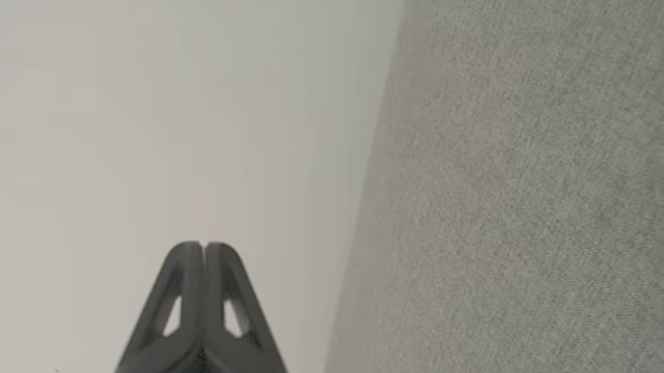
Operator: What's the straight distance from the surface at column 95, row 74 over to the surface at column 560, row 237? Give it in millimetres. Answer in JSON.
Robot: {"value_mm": 470}
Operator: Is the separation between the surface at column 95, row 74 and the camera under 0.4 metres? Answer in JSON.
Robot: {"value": false}
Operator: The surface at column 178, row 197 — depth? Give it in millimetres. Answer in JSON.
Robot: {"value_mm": 621}
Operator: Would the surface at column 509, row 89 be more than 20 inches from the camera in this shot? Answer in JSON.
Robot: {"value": false}
